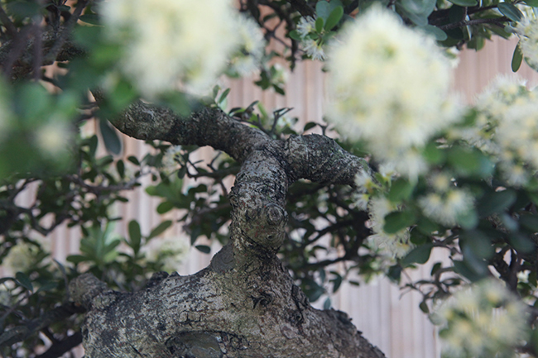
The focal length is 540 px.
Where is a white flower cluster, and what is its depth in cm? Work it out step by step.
Pixel: (390, 89)
Endpoints: (367, 11), (416, 175)
Size in the image = √((416 - 367)² + (175 - 11)²) = 171 px
Actual size ≈ 6.0 cm
Distance = focal length × actual size / size in the image = 540 × 6.0 / 171 = 18.9 cm
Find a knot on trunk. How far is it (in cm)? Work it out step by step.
Pixel: (266, 225)
Endpoints: (260, 207), (275, 249)
Size in the image = √((275 - 260)² + (249 - 207)²) = 45 px
Actual size ≈ 2.3 cm
Distance = focal length × actual size / size in the image = 540 × 2.3 / 45 = 27.6 cm
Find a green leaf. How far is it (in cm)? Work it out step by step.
Pixel: (469, 161)
Endpoints: (449, 154), (492, 170)
Size in the image = √((492 - 449)² + (170 - 154)²) = 46 px
Actual size ≈ 1.8 cm
Distance = focal length × actual size / size in the image = 540 × 1.8 / 46 = 21.1 cm
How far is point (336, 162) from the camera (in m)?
0.339
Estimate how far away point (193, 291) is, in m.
0.319
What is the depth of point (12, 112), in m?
0.172
